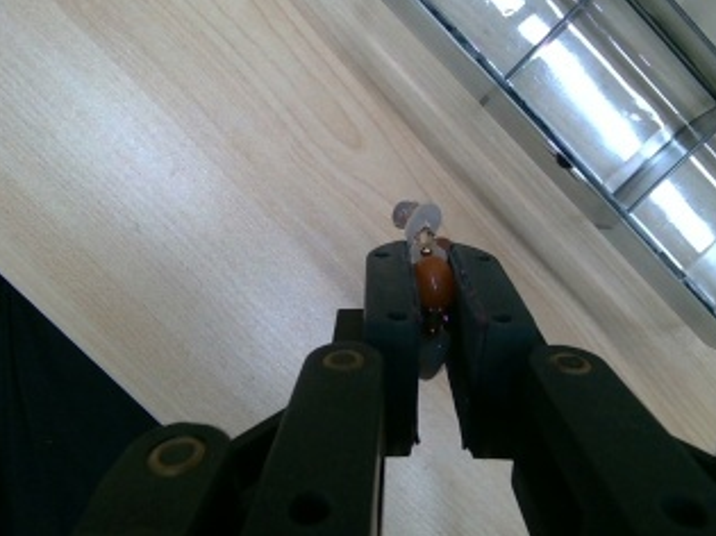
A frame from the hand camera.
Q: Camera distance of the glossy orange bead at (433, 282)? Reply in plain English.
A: About 9.9cm.
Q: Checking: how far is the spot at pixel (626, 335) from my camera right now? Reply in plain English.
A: Estimated at 18.4cm.
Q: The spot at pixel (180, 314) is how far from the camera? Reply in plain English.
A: That's 19.7cm.
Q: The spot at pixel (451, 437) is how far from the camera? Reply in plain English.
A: Estimated at 19.5cm.
